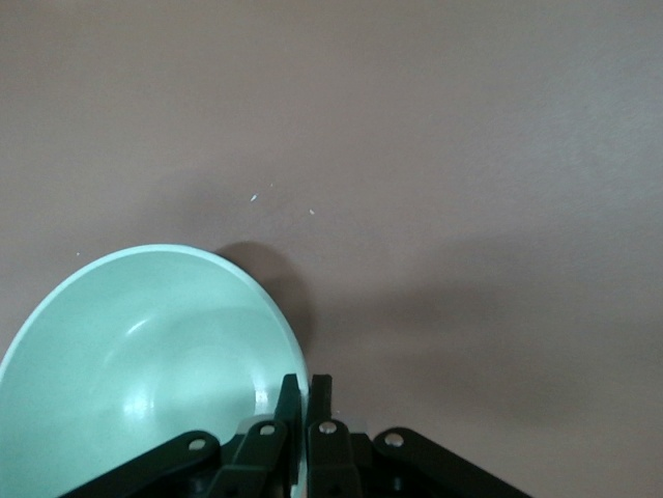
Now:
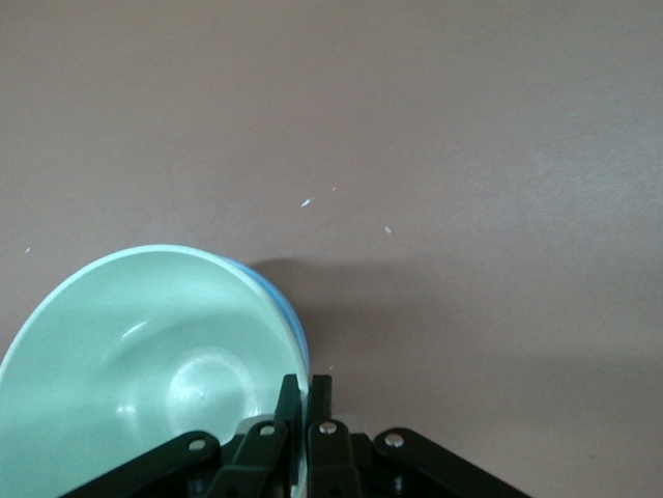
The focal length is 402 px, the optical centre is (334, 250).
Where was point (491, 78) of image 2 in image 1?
[374, 76]
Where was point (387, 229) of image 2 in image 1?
[310, 207]
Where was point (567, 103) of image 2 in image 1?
[433, 88]
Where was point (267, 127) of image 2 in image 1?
[220, 138]
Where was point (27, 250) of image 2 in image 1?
[76, 249]
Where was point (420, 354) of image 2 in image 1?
[342, 301]
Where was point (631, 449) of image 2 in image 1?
[502, 362]
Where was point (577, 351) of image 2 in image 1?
[457, 288]
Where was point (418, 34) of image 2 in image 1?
[317, 49]
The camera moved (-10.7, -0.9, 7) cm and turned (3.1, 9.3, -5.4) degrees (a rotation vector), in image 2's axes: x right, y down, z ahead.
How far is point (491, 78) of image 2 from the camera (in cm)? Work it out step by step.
In image 1: (374, 76)
Lens distortion: small
Corrected for the turn = (374, 76) rotated by (-3.1, -9.3, 5.4) degrees = (323, 104)
Shift in x = 323 - 491 = -168 px
Pixels from centre = 323 - 334 = -11 px
Depth = (focal length * move right - pixels from centre * move ahead) / shift = (402 * (-10.7) - (-11) * 7) / (-168) = (-4301.4 - (-77)) / (-168) = -4224.4 / (-168) = 25.1 cm
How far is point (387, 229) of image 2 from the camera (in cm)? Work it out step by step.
In image 1: (310, 207)
Lens distortion: small
Corrected for the turn = (310, 207) rotated by (-3.1, -9.3, 5.4) degrees = (247, 223)
Shift in x = 247 - 387 = -140 px
Pixels from centre = 247 - 334 = -87 px
Depth = (focal length * move right - pixels from centre * move ahead) / shift = (402 * (-10.7) - (-87) * 7) / (-140) = (-4301.4 - (-609)) / (-140) = -3692.4 / (-140) = 26.4 cm
